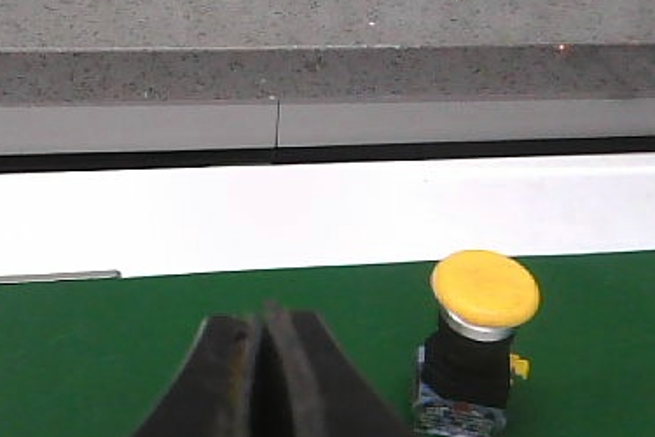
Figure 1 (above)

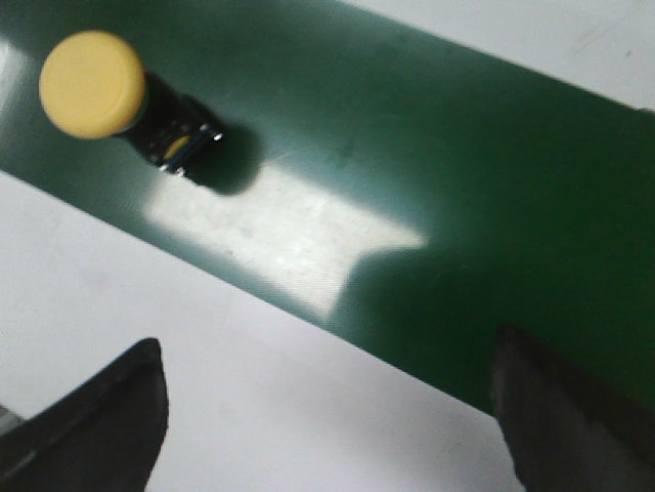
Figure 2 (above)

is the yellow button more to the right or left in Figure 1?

right

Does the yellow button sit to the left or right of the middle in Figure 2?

left

